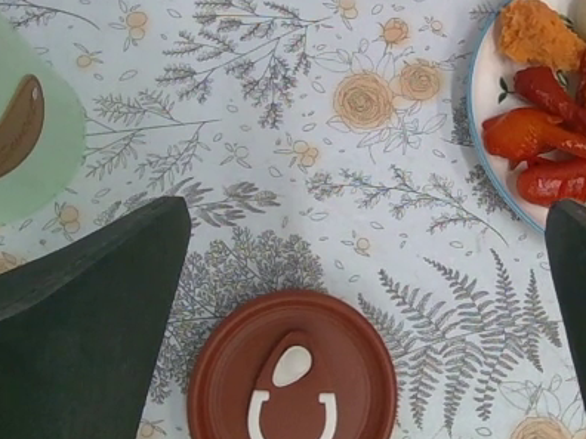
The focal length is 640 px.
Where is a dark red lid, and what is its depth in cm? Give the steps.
Pixel: (293, 376)
Edges: (191, 382), (395, 382)
Size in pixels = 395 - 191 = 204 px
Actual size: about 11.1 cm
Distance = focal length * actual size / size in pixels = 640 * 11.1 / 204 = 34.8 cm
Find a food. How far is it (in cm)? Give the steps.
Pixel: (537, 40)
Edges: (499, 26), (583, 41)
Size in pixels = sqrt((583 - 499)^2 + (41 - 26)^2) = 85 px
Actual size: about 5.8 cm
Distance = focal length * actual size / size in pixels = 640 * 5.8 / 85 = 43.7 cm
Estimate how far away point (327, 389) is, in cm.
34.7
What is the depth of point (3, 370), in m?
0.075
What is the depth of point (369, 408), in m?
0.351
